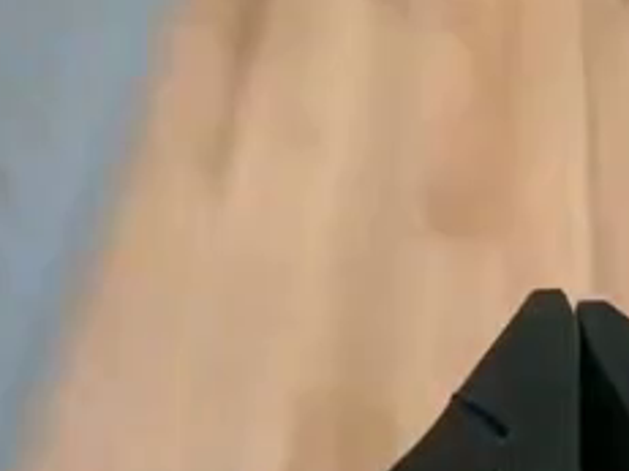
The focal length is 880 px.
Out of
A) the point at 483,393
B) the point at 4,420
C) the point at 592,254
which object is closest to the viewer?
the point at 483,393

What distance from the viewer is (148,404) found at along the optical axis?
1.078 feet

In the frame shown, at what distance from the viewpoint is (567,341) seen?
0.088m

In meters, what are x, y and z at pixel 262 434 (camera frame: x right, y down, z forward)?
(-0.017, 0.071, 0.333)

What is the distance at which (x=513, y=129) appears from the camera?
0.433 m

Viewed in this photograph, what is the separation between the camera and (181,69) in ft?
1.295

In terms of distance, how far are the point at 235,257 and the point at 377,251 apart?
6.0 centimetres

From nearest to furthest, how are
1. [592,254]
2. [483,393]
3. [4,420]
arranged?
[483,393]
[4,420]
[592,254]

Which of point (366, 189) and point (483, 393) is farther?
point (366, 189)

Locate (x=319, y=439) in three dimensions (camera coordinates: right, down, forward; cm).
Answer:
(0.4, 7.5, 33.7)

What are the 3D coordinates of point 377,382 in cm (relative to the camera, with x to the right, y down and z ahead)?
(2.6, 5.8, 35.3)

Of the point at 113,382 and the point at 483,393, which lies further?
the point at 113,382

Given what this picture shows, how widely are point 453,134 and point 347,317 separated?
11.2 centimetres

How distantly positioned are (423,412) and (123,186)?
14.6cm

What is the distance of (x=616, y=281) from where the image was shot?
0.407 metres

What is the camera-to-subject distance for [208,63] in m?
0.400

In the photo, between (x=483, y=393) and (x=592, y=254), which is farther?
(x=592, y=254)

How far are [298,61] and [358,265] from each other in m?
0.105

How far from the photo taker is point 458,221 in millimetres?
398

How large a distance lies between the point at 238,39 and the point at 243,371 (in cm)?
15.6

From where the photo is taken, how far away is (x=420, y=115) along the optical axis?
1.376 feet

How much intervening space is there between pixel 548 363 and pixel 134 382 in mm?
265

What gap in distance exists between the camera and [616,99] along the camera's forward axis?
1.522 feet
